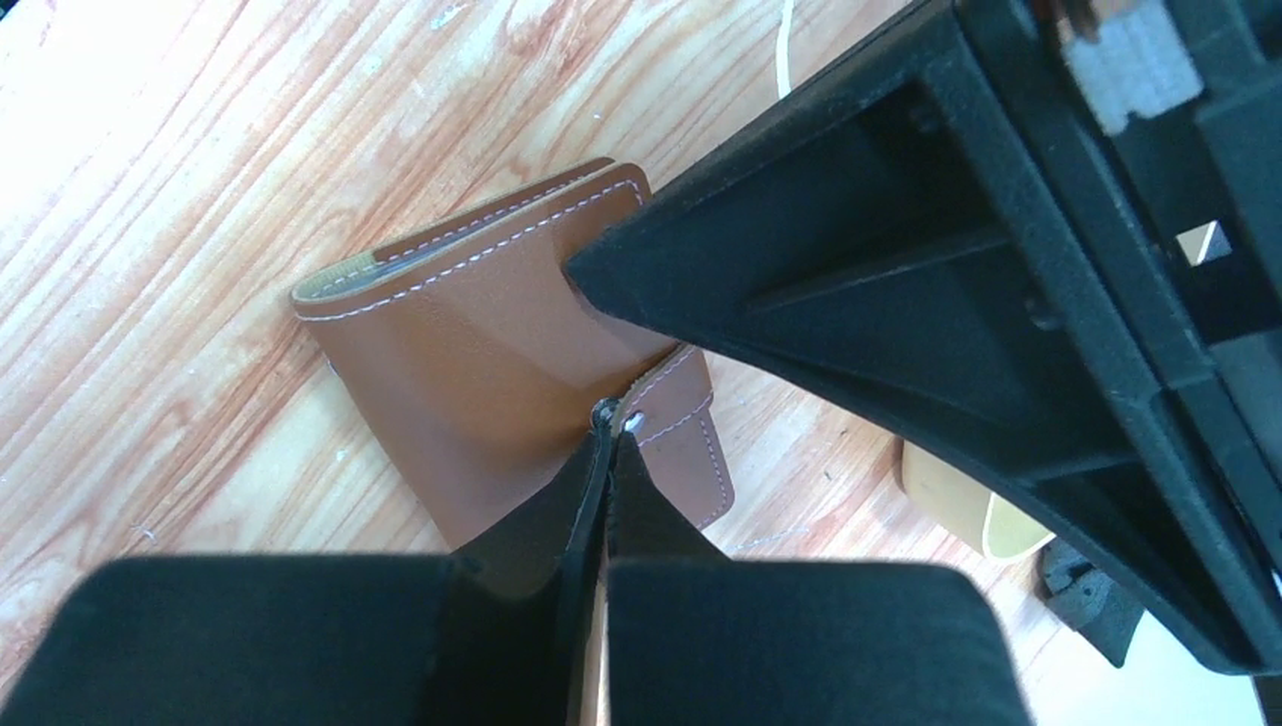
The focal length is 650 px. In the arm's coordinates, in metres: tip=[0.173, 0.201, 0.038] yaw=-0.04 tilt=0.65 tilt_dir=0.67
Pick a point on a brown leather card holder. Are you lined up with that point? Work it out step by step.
Brown leather card holder: at (478, 356)
Spot straight below the gripper: (560, 392)
Offset right in the image ≈ -0.026 m
Offset up in the image ≈ 0.027 m
Image right, in the arm's axes = (cos(yaw), sin(yaw)) = (cos(-0.04), sin(-0.04)) = (0.999, -0.040)
Image up, in the arm's axes = (-sin(yaw), cos(yaw)) = (0.040, 0.999)
Move = offset right × image right + offset up × image up = -0.026 × (0.999, -0.040) + 0.027 × (0.040, 0.999) = (-0.025, 0.028) m
Goal = tip + move = (0.173, 0.201) + (-0.025, 0.028) = (0.148, 0.229) m
Distance to move = √((-0.025)² + 0.028²) = 0.038 m
Lined up (within 0.02 m)? 0.038 ≥ 0.02, so no
